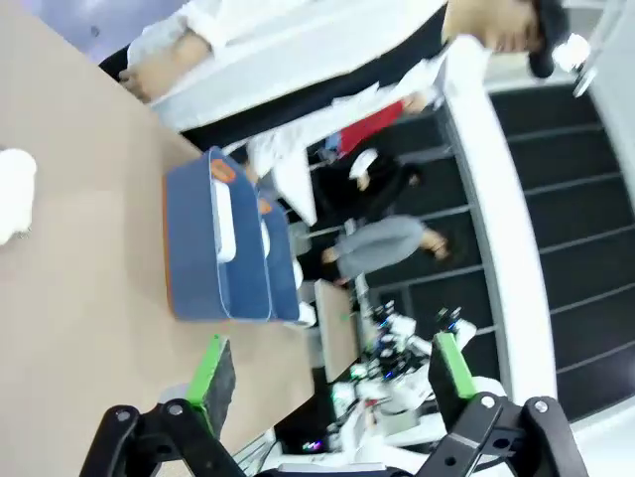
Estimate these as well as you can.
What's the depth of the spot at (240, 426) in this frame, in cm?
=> 60.6 cm
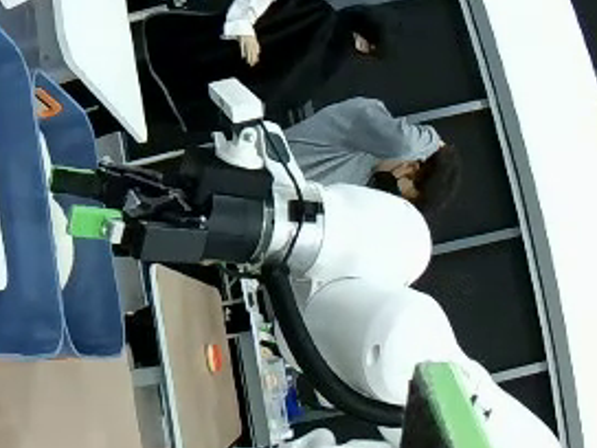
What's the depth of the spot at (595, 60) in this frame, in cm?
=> 396.4 cm
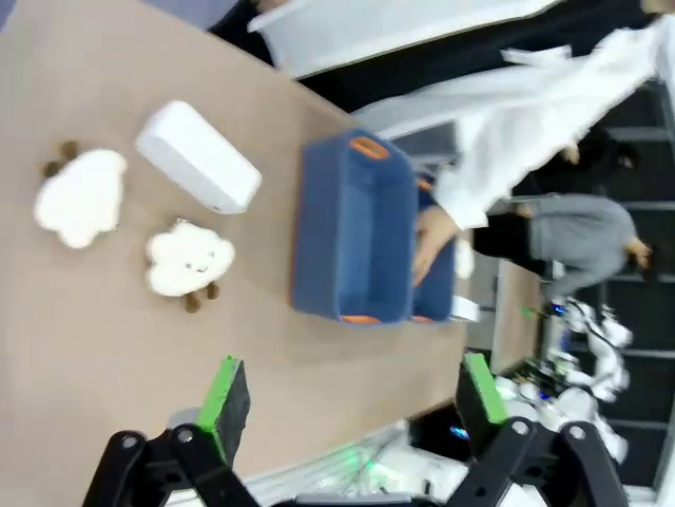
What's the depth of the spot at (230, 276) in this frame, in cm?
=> 46.7 cm
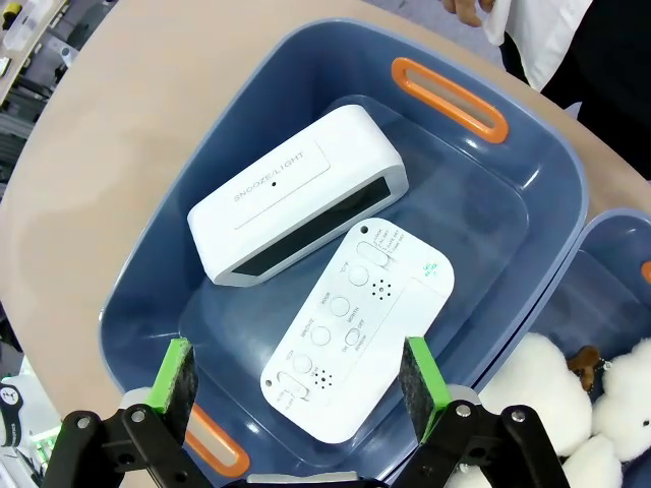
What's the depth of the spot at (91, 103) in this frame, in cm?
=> 39.7 cm
